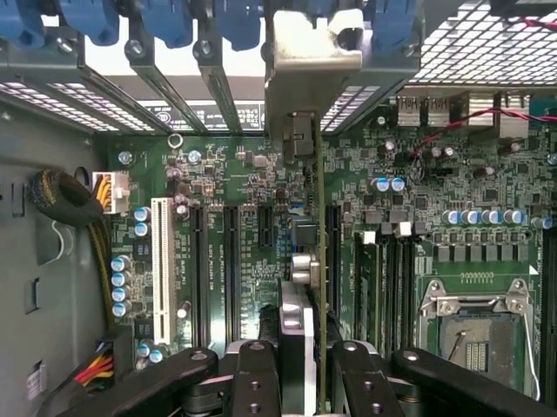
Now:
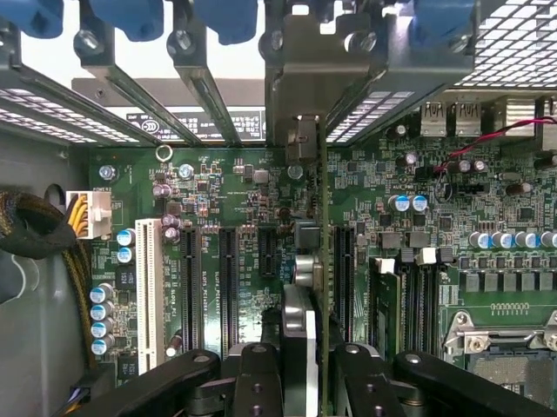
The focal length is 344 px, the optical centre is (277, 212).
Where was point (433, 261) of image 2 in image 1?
[409, 233]
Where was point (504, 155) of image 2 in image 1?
[471, 143]
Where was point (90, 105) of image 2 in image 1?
[124, 97]
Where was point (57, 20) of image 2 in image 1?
[115, 32]
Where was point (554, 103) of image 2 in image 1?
[509, 98]
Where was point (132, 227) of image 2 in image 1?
[148, 205]
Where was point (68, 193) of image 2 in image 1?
[94, 174]
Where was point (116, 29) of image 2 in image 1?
[156, 39]
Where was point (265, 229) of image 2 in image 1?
[263, 207]
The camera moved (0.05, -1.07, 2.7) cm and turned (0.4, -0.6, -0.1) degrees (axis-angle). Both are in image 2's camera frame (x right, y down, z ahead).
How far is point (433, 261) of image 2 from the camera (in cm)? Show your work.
Same point in image 1: (409, 233)
Lens distortion: small
Without the rotation = (409, 233) rotated by (-0.4, 0.6, 0.1) degrees = (413, 236)
Shift in y = 236 - 261 = -25 px
Pixels from centre = 236 - 212 = 24 px
Depth = (focal length × move down - pixels from centre × move ahead) / shift = (344 × (-1.07) - 24 × 2.7) / (-25) = (-368.08 - 64.8) / (-25) = -432.88 / (-25) = 17.3 cm
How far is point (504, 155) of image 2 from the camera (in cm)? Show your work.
Same point in image 1: (471, 143)
Lens distortion: small
Without the rotation = (471, 143) rotated by (-0.4, 0.6, 0.1) degrees = (476, 145)
Shift in x = 476 - 504 = -28 px
Pixels from centre = 476 - 277 = 199 px
Depth = (focal length × move right - pixels from centre × move ahead) / shift = (344 × 0.05 - 199 × 2.7) / (-28) = (17.2 - 537.3) / (-28) = -520.1 / (-28) = 18.6 cm
